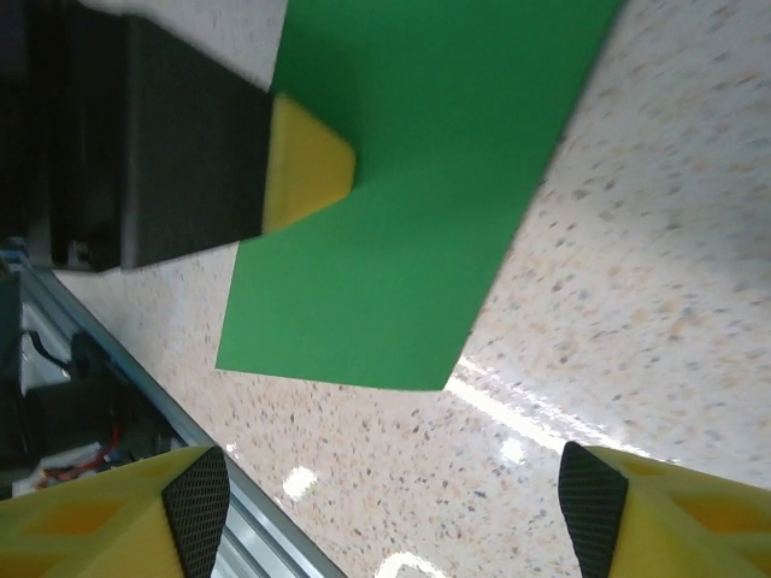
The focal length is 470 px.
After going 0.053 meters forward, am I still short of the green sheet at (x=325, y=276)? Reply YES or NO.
YES
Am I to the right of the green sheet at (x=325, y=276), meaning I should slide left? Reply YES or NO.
YES
